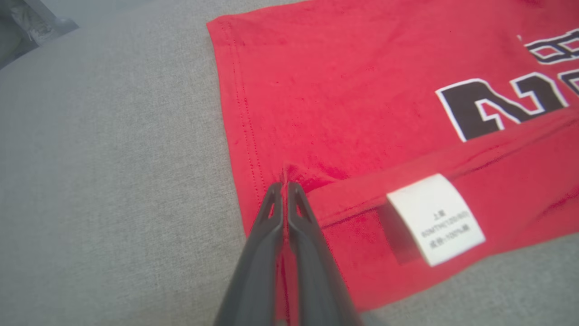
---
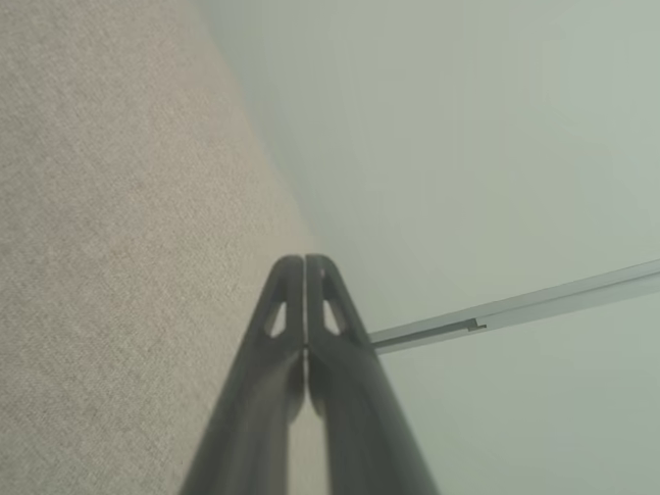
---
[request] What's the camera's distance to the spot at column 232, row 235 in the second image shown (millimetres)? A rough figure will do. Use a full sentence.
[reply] The camera depth at the spot at column 232, row 235 in the second image shown is 316mm.
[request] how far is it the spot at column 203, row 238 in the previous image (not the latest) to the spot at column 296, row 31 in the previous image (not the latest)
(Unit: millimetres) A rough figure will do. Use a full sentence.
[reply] Between the spot at column 203, row 238 in the previous image (not the latest) and the spot at column 296, row 31 in the previous image (not the latest), the distance is 174mm.
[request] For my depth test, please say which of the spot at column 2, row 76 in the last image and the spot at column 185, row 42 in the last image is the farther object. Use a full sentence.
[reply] Comparing the spot at column 185, row 42 in the last image and the spot at column 2, row 76 in the last image, the more distant object is the spot at column 185, row 42 in the last image.
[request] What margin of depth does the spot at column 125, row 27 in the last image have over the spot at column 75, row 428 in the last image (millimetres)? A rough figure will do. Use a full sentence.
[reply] Seen from the camera, the spot at column 125, row 27 in the last image lies further off than the spot at column 75, row 428 in the last image by about 83mm.
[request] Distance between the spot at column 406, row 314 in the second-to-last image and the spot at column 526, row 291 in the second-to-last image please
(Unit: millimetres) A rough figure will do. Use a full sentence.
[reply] From the spot at column 406, row 314 in the second-to-last image to the spot at column 526, row 291 in the second-to-last image it is 72mm.
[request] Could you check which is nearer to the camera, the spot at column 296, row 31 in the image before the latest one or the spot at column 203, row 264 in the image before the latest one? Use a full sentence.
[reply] From the camera's viewpoint, the closer of the spot at column 296, row 31 in the image before the latest one and the spot at column 203, row 264 in the image before the latest one is the spot at column 203, row 264 in the image before the latest one.
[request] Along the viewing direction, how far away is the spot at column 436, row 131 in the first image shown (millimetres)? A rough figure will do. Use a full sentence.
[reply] The z-distance from the camera to the spot at column 436, row 131 in the first image shown is 144mm.
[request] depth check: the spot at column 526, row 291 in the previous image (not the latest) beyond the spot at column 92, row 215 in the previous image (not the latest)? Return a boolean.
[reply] false
